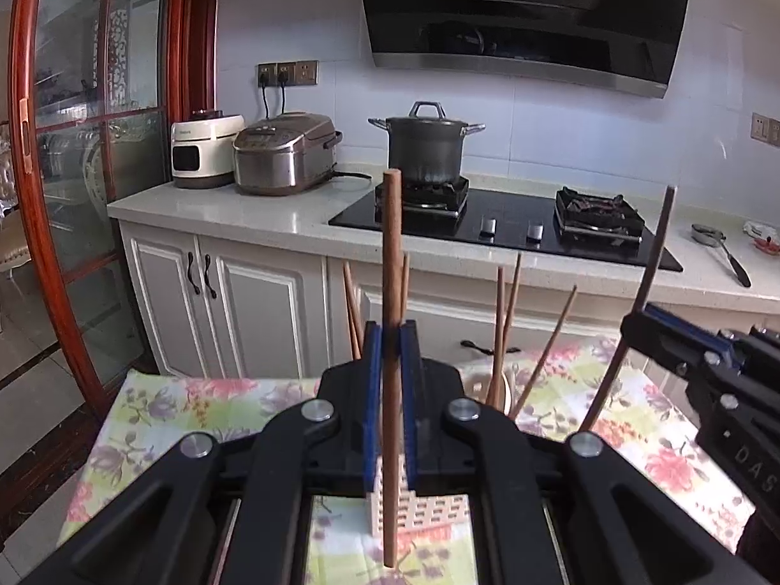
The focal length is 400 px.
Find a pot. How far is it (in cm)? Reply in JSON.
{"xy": [426, 147], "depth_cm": 91.0}
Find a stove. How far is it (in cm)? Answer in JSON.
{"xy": [575, 224], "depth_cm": 86.5}
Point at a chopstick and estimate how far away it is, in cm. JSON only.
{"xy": [568, 305], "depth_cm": 33.4}
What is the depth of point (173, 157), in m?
1.126
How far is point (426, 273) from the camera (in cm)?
78.2
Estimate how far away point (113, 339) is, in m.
1.237
